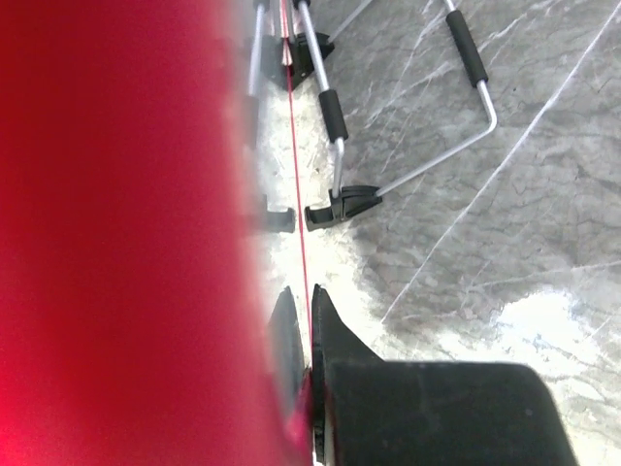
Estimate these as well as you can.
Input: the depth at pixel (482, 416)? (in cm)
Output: Approx. 2.4 centimeters
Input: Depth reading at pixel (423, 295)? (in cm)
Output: Approx. 27.0 centimeters
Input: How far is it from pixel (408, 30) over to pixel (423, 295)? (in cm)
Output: Approx. 18.7 centimeters
